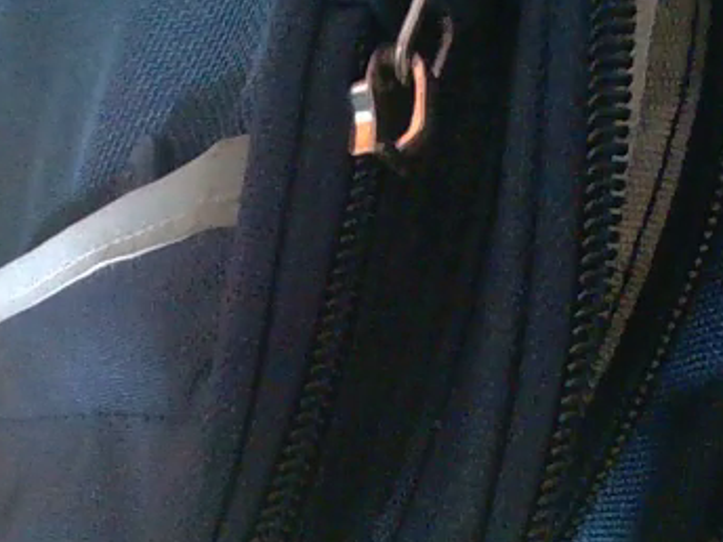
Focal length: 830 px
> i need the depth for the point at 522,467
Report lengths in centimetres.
8.0 centimetres
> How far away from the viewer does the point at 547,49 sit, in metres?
0.080 metres
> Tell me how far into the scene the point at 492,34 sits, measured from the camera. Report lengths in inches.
3.3 inches
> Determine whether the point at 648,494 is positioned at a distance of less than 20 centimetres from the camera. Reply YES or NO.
YES
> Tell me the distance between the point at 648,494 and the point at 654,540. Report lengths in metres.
0.006 metres
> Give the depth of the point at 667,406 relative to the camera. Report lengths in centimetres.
9.7 centimetres
